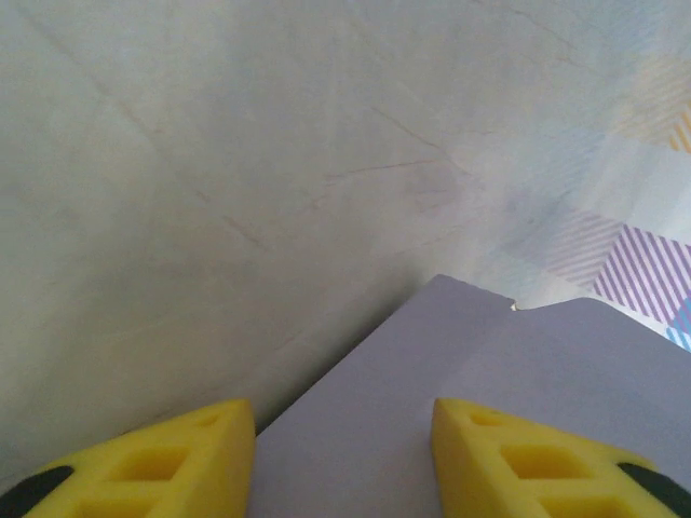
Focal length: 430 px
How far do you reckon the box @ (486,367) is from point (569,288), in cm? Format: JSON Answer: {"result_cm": 29.1}
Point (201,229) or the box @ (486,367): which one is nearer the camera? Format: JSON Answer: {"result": "point (201,229)"}
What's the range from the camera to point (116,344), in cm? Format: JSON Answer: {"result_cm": 7.4}
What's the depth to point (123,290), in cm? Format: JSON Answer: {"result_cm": 7.1}
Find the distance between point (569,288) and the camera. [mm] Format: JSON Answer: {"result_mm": 357}
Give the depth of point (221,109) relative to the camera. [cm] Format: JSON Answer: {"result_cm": 7.0}
